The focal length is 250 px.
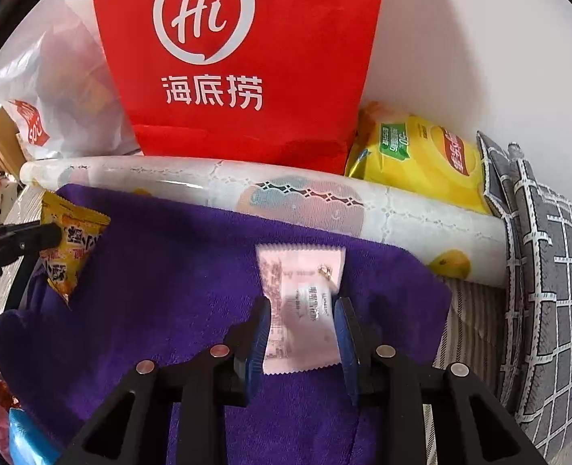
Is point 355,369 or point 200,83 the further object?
point 200,83

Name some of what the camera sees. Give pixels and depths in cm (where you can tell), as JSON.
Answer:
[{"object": "pink sachet", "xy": [298, 313], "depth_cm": 13.8}, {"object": "purple towel", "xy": [177, 289], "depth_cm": 16.0}, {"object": "red bag", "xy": [238, 62], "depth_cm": 13.4}, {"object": "blue packet", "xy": [28, 454]}]

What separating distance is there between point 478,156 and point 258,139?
8.88 inches

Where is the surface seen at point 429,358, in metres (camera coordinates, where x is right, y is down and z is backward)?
(0.089, 0.078, -0.122)

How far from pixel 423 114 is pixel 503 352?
248mm

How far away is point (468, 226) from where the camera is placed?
0.494ft

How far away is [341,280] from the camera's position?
0.148 metres

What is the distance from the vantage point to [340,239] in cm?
15.2

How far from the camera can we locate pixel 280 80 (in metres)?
0.138

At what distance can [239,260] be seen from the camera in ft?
0.553

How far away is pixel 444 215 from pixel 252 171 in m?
0.141

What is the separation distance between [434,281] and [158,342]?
0.187 metres

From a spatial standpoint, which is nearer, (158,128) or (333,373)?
(333,373)

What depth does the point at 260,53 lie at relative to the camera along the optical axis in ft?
0.409

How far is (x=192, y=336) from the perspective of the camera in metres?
0.143

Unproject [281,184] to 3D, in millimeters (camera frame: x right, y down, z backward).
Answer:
(-3, -32, -162)

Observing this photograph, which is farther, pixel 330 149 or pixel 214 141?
pixel 214 141

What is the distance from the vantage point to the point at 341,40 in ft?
0.344
